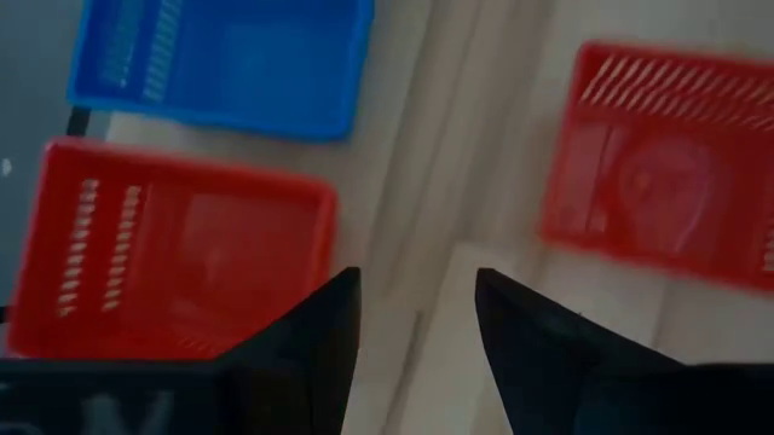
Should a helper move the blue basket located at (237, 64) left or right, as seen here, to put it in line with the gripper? right
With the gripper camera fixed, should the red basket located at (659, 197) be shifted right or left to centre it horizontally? left
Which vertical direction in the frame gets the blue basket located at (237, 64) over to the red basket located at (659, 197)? down
